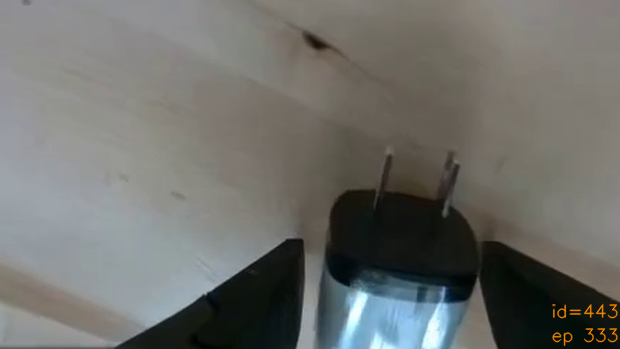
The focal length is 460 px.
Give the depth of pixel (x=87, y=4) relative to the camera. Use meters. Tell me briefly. Close to 0.095 m.
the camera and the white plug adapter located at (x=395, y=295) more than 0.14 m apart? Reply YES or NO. NO
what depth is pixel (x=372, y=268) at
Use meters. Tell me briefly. That's 0.088 m.
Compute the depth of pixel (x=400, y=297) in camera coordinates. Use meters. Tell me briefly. Around 0.088 m.
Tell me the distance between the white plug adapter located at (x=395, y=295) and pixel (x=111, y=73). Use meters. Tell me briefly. 0.075 m
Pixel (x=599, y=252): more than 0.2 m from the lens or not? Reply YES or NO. NO
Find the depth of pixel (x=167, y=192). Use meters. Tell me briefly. It's roughly 0.111 m from the lens.
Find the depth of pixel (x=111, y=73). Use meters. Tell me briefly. It's roughly 0.101 m from the lens.
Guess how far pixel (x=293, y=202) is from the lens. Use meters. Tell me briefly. Close to 0.107 m.
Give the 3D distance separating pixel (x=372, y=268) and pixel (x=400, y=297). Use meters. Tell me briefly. Looks like 0.008 m.
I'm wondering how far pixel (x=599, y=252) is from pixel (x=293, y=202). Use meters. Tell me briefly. The distance is about 0.074 m.
